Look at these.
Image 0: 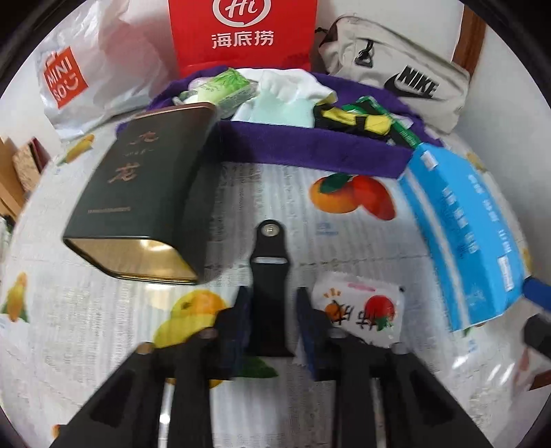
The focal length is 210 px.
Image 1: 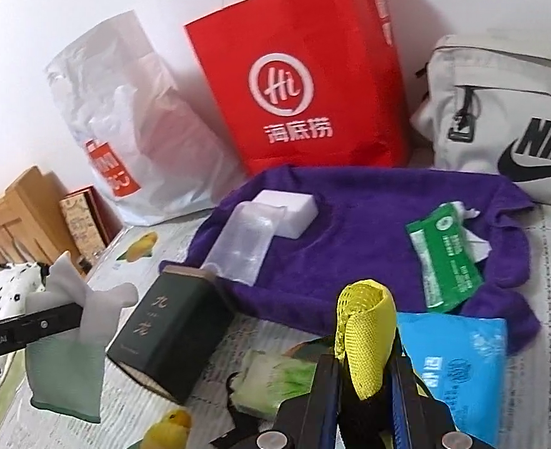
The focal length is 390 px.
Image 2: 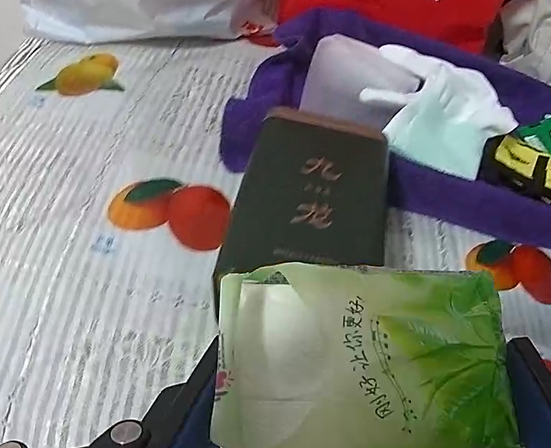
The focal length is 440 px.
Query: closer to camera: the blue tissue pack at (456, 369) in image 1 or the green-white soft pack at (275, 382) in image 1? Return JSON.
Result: {"result": "blue tissue pack"}
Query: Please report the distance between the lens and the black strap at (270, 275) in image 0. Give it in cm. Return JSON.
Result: {"result_cm": 13.5}
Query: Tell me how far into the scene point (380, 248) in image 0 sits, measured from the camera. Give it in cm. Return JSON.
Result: {"result_cm": 15.0}
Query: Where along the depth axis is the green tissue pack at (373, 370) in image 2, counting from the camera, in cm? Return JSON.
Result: {"result_cm": 9.5}
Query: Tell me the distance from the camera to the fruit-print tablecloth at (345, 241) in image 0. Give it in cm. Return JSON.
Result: {"result_cm": 15.1}
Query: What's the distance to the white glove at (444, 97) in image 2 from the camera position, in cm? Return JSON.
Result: {"result_cm": 31.9}
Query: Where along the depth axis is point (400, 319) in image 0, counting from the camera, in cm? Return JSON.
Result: {"result_cm": 11.4}
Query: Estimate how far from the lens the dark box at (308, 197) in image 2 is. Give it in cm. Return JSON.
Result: {"result_cm": 22.2}
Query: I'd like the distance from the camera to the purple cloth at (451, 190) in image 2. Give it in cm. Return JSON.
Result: {"result_cm": 28.7}
